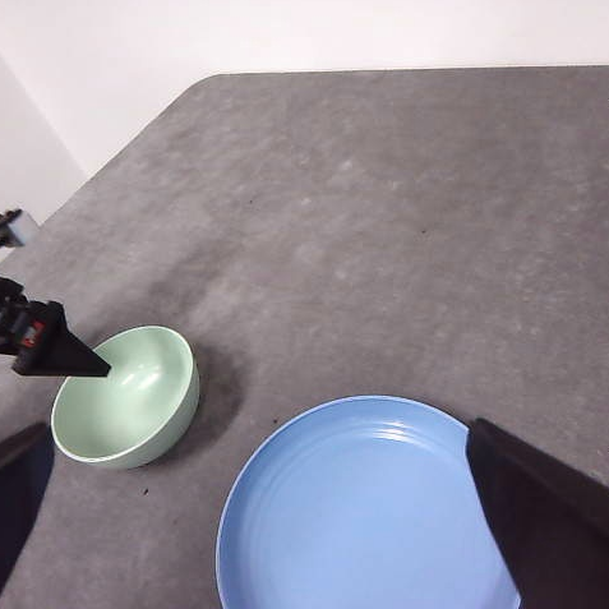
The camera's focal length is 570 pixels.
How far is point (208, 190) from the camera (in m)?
0.760
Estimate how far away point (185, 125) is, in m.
0.915
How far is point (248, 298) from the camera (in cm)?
59.0
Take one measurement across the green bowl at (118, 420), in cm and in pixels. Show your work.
Actual size ~ 13.4 cm
Edges: (76, 459), (186, 340)
Size in the image = sqrt((186 - 76)**2 + (459 - 340)**2) = 162 px
